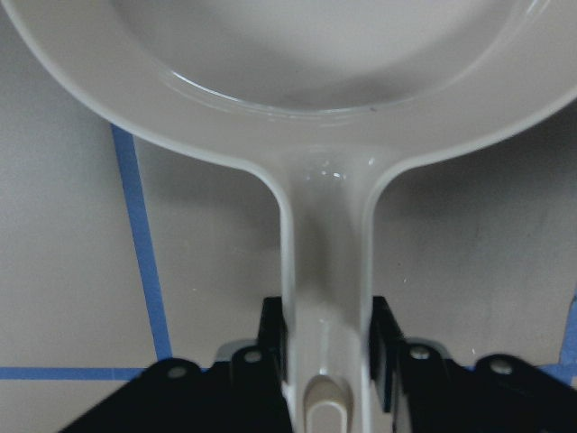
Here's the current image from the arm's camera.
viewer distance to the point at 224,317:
0.24m
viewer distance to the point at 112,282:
0.23m
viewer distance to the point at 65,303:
0.24m
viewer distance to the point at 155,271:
0.23m
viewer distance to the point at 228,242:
0.22m
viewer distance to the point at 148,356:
0.25m
